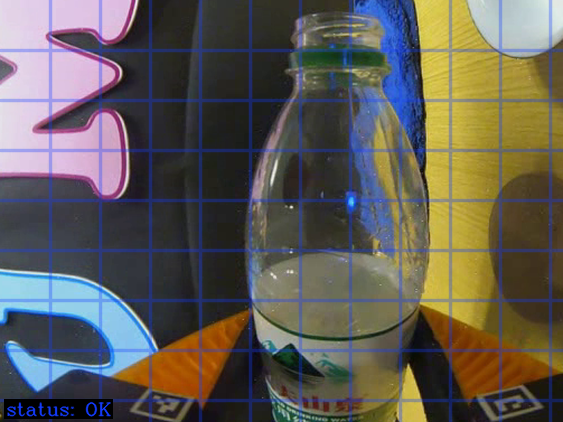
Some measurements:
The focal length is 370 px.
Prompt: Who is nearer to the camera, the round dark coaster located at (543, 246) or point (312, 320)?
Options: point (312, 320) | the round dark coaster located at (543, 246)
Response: point (312, 320)

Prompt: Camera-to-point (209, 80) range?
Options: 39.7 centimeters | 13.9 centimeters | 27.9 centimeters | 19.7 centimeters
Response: 39.7 centimeters

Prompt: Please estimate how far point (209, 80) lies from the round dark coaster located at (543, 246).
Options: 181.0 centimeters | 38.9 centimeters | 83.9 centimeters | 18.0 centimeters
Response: 38.9 centimeters

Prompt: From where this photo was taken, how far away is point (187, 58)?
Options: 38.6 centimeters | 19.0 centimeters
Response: 38.6 centimeters

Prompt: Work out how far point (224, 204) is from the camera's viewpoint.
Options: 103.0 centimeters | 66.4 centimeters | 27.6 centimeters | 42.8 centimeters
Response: 42.8 centimeters

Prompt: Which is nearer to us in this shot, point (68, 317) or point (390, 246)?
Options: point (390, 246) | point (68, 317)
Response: point (390, 246)

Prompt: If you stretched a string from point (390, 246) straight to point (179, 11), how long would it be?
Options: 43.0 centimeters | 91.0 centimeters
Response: 43.0 centimeters

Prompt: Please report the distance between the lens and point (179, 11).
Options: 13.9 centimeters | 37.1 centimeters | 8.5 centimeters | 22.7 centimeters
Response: 37.1 centimeters

